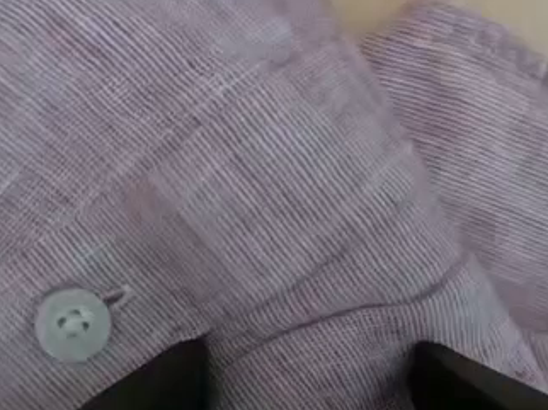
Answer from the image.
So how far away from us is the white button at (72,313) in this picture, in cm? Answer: The white button at (72,313) sits about 10.7 centimetres away.
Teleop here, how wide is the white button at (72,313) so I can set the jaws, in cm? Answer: 1.5 centimetres
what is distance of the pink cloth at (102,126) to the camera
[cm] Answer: Maybe 10.6 centimetres.
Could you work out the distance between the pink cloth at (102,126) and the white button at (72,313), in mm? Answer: approx 37 millimetres
